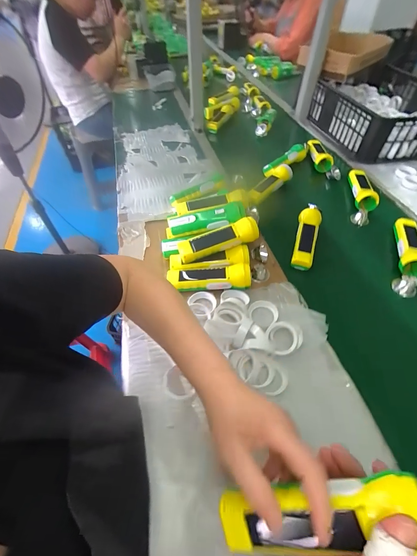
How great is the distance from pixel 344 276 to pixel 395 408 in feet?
0.838

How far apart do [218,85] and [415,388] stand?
67.12 inches

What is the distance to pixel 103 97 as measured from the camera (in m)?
1.480

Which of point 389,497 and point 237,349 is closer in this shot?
point 389,497

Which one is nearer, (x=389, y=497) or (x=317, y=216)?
(x=389, y=497)

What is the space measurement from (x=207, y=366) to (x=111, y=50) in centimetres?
177.1

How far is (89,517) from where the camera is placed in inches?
7.41

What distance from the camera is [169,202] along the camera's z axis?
67.6 centimetres

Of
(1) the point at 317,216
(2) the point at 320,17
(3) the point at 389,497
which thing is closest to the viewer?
(3) the point at 389,497

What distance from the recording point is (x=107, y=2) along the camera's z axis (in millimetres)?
1151

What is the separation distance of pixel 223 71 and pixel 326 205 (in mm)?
1213

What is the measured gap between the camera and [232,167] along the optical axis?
4.472 ft

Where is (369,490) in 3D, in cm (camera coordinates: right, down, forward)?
(12.2, 16.2, 19.5)

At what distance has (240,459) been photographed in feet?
0.733

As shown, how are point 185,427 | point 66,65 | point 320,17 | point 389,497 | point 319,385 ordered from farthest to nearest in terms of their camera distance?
1. point 66,65
2. point 320,17
3. point 319,385
4. point 185,427
5. point 389,497

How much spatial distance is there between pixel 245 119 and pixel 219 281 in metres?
0.978

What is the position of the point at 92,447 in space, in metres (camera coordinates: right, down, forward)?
(-0.100, 0.146, 0.221)

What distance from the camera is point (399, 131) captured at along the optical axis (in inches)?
30.48

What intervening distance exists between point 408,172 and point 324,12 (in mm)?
744

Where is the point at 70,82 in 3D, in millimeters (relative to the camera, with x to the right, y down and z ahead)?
(-686, -971, 1270)

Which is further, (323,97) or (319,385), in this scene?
(323,97)

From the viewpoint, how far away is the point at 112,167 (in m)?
1.865

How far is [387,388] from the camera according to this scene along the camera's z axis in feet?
1.403
